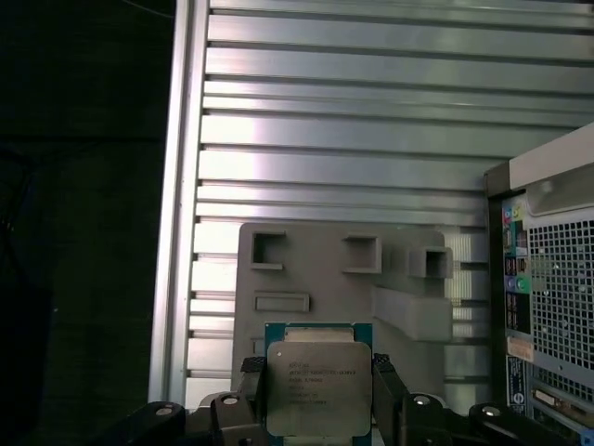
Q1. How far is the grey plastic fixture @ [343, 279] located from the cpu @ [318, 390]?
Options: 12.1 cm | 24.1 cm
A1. 24.1 cm

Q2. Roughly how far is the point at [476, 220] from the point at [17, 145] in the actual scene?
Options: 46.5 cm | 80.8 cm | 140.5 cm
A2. 140.5 cm

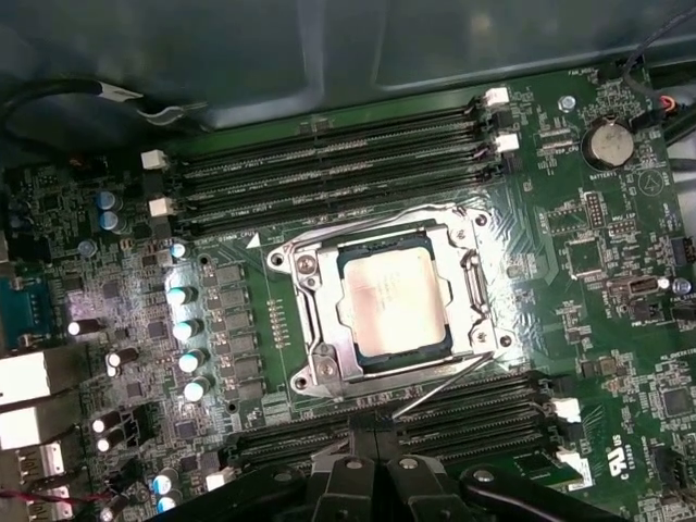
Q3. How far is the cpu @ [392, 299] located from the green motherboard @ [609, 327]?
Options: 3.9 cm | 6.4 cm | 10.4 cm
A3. 10.4 cm

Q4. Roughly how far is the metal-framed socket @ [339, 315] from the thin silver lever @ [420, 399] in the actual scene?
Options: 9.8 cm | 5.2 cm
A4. 5.2 cm

